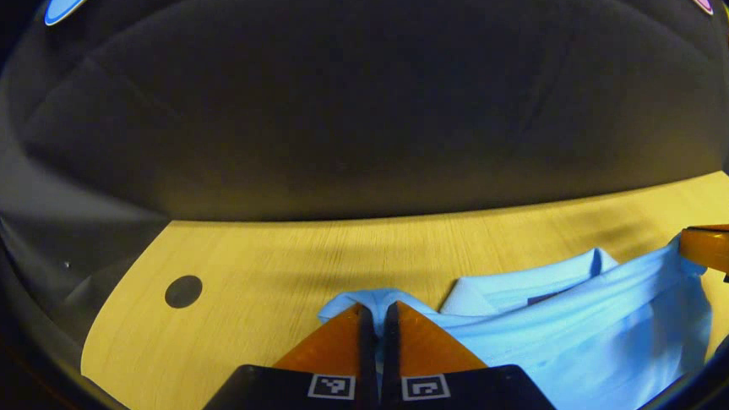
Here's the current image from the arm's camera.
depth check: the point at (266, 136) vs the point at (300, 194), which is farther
point at (300, 194)
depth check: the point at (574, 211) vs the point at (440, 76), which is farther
point at (574, 211)
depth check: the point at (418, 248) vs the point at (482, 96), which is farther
point at (418, 248)
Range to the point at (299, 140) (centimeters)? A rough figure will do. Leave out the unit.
20
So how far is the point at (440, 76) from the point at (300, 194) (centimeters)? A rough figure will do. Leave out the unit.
17
